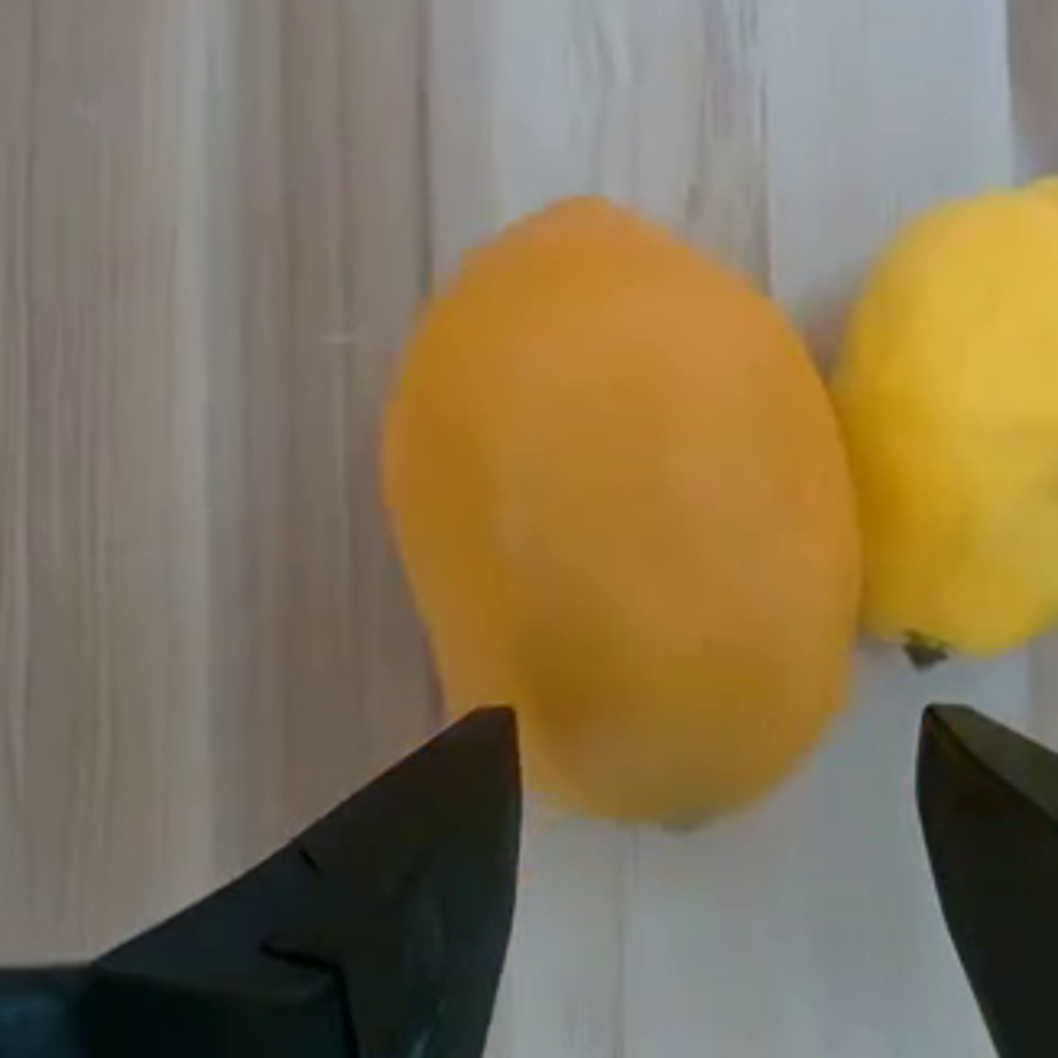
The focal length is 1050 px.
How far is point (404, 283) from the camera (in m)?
0.162
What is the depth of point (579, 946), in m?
0.162
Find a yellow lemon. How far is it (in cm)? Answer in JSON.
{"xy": [1010, 410], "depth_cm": 13.0}
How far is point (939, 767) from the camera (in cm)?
10.1
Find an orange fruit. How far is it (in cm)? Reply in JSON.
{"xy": [624, 504], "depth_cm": 11.6}
